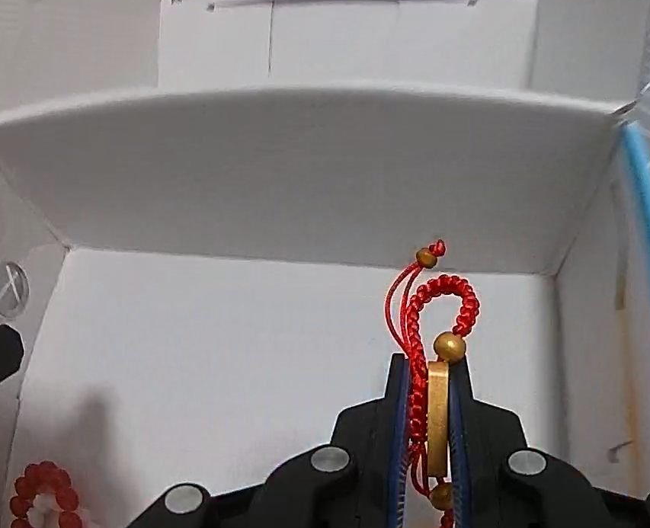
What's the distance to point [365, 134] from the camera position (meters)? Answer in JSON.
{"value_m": 0.179}
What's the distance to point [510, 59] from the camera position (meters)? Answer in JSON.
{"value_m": 0.338}
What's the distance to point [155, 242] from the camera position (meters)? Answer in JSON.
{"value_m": 0.281}
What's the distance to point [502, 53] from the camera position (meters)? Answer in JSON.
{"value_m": 0.338}
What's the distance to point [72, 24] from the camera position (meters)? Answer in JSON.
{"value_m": 0.279}
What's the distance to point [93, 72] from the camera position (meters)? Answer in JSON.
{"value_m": 0.317}
